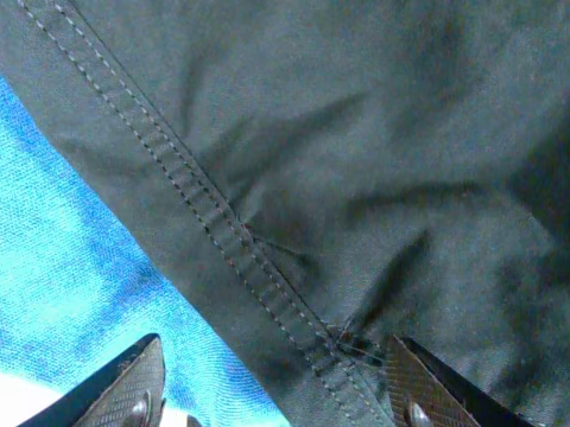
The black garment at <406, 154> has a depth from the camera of 139 millimetres.
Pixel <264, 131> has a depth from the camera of 129 millimetres.
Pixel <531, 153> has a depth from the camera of 151 millimetres.
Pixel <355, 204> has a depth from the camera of 138 millimetres.
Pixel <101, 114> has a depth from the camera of 116 millimetres.
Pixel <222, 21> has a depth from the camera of 121 millimetres.
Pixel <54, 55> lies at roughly 111 millimetres from the camera.
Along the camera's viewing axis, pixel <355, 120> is 134 millimetres out.
